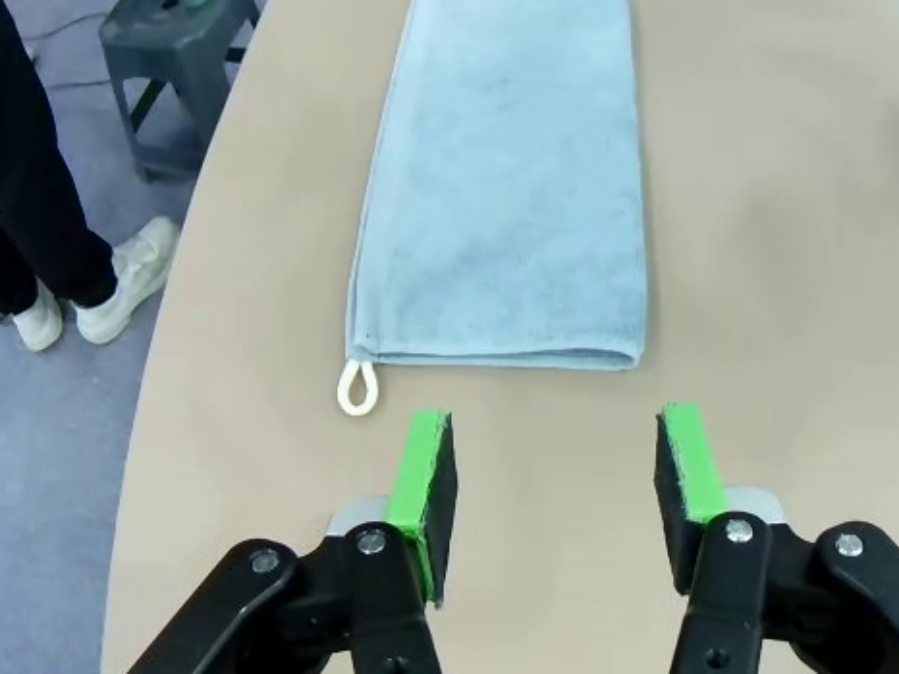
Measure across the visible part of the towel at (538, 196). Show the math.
Actual size ≈ 17.9 cm
Endpoints: (367, 188), (643, 202)
Size in the image = sqrt((643 - 367)^2 + (202 - 188)^2) = 276 px
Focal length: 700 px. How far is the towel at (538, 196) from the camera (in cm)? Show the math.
Depth = focal length * actual size / size in the image = 700 * 17.9 / 276 = 45.4 cm
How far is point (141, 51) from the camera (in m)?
1.137
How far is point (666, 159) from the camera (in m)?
0.480
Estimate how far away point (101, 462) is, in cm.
112.2
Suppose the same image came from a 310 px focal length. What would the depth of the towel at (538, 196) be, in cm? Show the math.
Depth = focal length * actual size / size in the image = 310 * 17.9 / 276 = 20.1 cm
